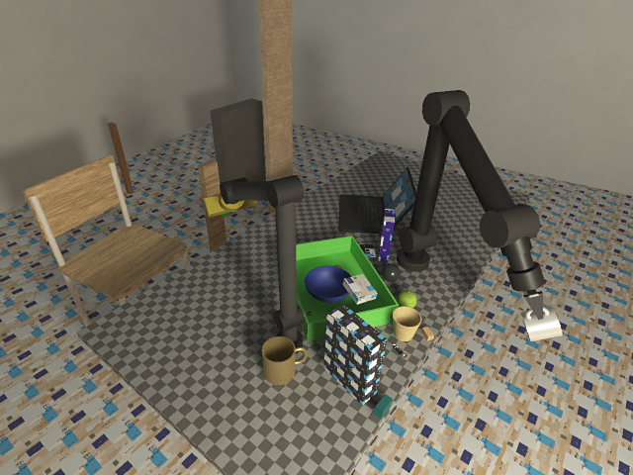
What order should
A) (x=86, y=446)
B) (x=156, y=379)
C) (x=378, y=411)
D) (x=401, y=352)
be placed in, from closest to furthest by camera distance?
1. (x=378, y=411)
2. (x=156, y=379)
3. (x=401, y=352)
4. (x=86, y=446)

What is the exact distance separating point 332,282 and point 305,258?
17.8cm

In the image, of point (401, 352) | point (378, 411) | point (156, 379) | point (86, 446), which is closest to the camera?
point (378, 411)

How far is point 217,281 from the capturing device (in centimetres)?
143.0

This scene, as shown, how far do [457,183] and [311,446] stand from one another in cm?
161.1

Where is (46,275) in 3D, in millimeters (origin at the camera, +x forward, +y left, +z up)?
(2455, 1663, -235)

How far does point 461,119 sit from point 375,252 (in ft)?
2.081

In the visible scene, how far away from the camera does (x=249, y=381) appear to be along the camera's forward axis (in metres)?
1.096

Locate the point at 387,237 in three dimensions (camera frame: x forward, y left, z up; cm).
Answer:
(148.5, -26.4, 0.2)

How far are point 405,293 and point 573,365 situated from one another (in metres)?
1.304

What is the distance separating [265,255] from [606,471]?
1613 mm

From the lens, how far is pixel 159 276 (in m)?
2.478

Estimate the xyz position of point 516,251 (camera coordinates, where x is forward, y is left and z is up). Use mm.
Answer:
(989, -498, -36)

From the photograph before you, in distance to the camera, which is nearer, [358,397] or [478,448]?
[358,397]

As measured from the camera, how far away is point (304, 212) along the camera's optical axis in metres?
1.841

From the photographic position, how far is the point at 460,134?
1121 millimetres

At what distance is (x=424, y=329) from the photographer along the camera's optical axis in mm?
1247

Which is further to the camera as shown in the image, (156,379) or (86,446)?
(86,446)

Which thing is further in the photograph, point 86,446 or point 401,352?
point 86,446

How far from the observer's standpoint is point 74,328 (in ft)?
6.951

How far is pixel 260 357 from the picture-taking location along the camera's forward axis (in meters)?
1.163

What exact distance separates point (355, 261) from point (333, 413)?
638 mm

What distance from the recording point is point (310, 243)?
1.515m
